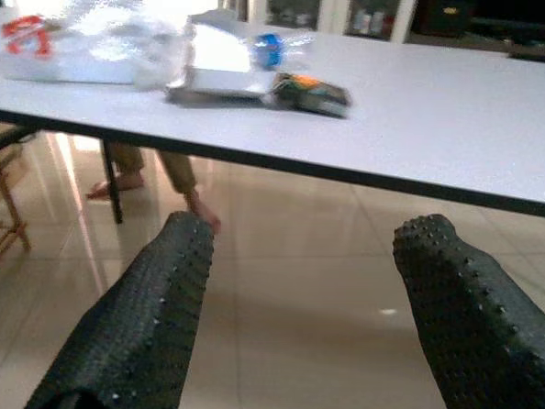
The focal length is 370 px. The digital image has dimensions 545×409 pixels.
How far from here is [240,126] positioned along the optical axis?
0.414 meters

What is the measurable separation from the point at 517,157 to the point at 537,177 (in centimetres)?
4.4

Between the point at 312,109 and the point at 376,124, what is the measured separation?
0.269 ft

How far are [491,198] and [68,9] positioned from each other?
511 mm

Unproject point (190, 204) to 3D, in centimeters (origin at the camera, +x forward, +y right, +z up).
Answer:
(136.2, -29.7, -0.2)

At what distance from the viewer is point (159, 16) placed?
0.471m

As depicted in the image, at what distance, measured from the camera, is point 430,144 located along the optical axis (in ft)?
1.382

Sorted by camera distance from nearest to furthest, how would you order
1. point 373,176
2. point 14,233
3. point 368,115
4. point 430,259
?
point 430,259, point 373,176, point 368,115, point 14,233

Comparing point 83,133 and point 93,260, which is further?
point 93,260

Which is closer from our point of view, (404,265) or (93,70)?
(404,265)

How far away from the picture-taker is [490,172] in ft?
1.244

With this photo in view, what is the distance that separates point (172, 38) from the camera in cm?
45.9

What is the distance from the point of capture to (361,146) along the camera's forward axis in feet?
1.320

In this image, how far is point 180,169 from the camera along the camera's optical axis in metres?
1.272

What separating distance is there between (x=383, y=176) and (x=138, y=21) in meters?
0.351

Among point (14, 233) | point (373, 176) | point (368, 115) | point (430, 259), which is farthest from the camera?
point (14, 233)

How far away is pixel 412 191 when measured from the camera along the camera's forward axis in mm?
357

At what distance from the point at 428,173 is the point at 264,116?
194mm

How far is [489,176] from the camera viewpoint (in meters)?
0.371

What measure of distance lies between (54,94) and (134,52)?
0.337 feet

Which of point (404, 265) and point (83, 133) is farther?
point (83, 133)

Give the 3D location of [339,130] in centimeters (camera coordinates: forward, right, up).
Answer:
(42.8, 7.7, 8.5)

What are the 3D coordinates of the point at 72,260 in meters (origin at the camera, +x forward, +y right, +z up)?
(1.172, -0.622, -0.175)
